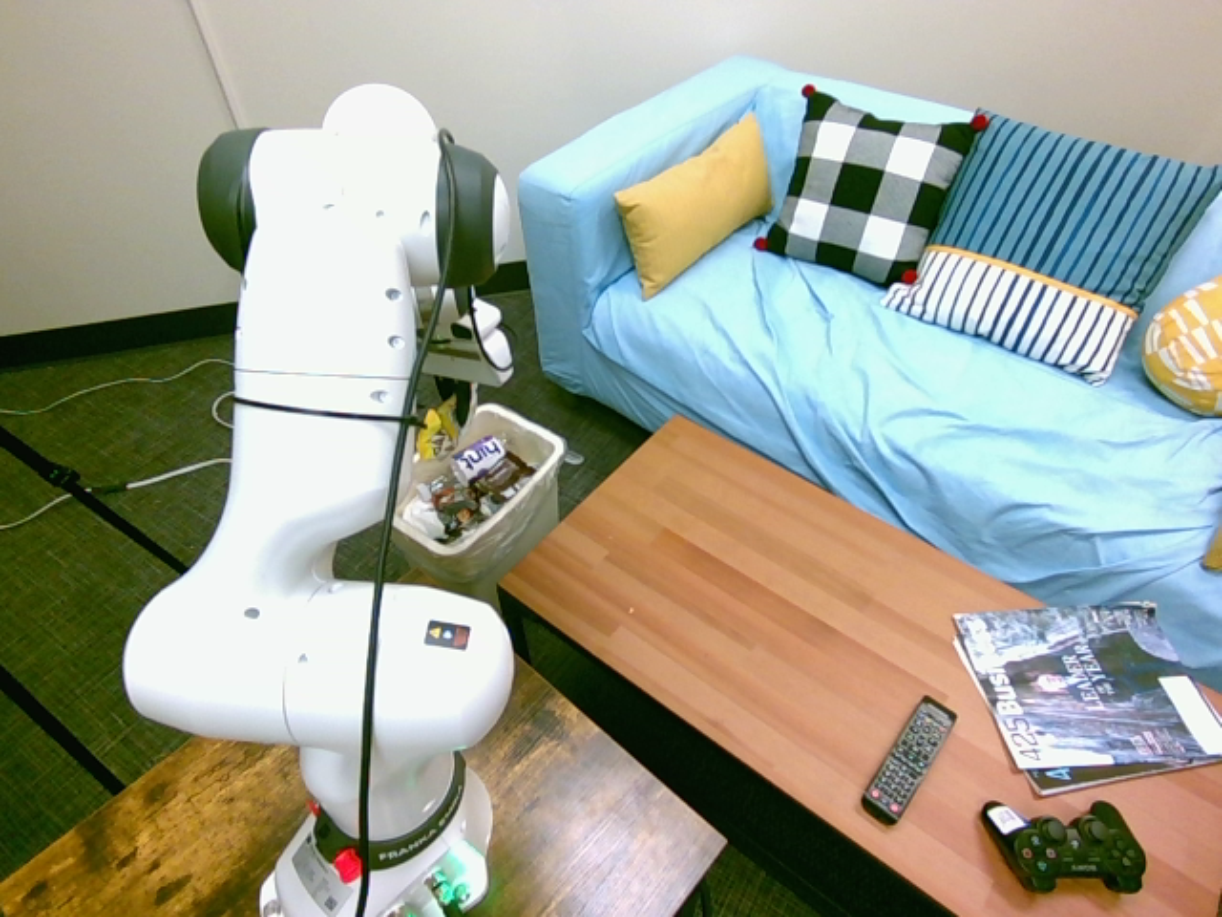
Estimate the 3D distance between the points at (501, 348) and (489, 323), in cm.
4.0
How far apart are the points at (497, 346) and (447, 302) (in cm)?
14.7
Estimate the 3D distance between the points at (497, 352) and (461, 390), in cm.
11.0
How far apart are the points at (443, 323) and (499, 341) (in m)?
0.129
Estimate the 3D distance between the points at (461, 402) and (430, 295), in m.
0.262
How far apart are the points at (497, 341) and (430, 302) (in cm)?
15.9
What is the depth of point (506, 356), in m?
1.075
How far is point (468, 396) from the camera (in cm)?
115.3
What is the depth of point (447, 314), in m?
0.928
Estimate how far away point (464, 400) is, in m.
1.145
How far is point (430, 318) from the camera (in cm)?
92.5
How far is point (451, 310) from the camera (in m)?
0.925
